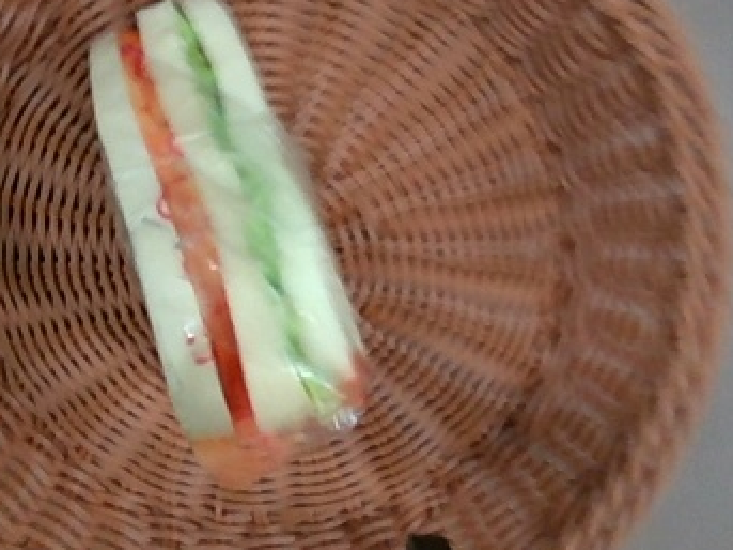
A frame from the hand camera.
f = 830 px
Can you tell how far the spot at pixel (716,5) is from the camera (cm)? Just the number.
30.5
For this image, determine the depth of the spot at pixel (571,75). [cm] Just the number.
27.8
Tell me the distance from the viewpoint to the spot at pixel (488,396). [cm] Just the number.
30.7
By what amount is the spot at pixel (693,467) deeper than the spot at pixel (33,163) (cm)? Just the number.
6.4
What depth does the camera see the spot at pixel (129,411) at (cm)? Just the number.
29.6
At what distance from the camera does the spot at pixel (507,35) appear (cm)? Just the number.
27.9
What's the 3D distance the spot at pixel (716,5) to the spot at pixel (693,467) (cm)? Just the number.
17.4
